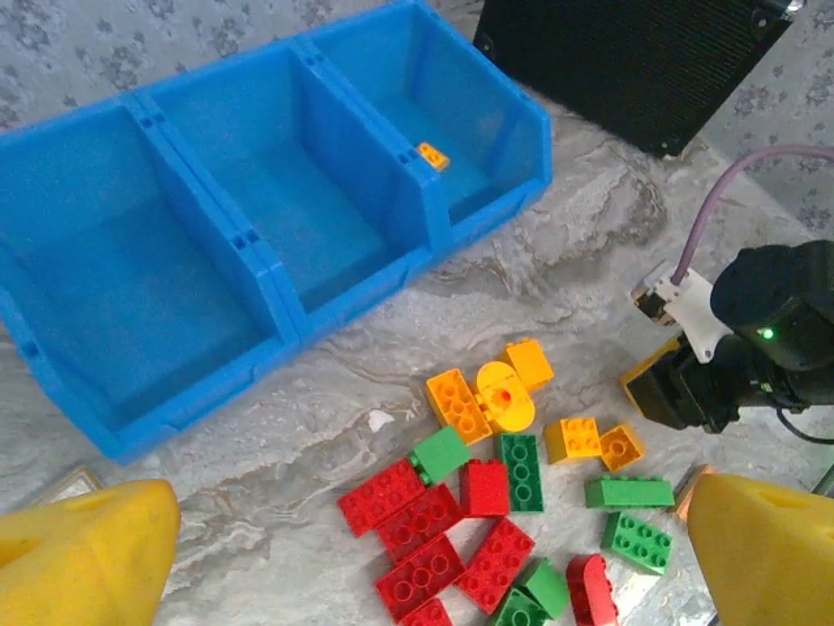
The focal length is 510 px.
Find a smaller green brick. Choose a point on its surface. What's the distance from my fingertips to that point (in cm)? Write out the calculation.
Where the fingertips would meet: pixel (430, 506), depth: about 9.3 cm
Smaller green brick: pixel (630, 537), depth: about 41.5 cm
Ahead = object depth - fingertip depth = 41.5 - 9.3 = 32.2 cm
Right of the fingertips: about 16.8 cm
Down from the fingertips: about 14.8 cm
Straight-line distance = sqrt(ahead^2 + right^2 + down^2) = sqrt(32.2^2 + 16.8^2 + 14.8^2) = 39.2 cm
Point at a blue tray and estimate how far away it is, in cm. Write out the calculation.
Position in the image: (201, 222)
Edges: (11, 335), (464, 41)
Size in pixels = sqrt((464 - 11)^2 + (335 - 41)^2) = 540 px
Actual size: about 45.4 cm
Depth = focal length * actual size / size in pixels = 510 * 45.4 / 540 = 42.9 cm
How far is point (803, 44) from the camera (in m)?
0.617
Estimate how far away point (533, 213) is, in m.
0.575
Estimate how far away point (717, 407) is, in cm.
38.9
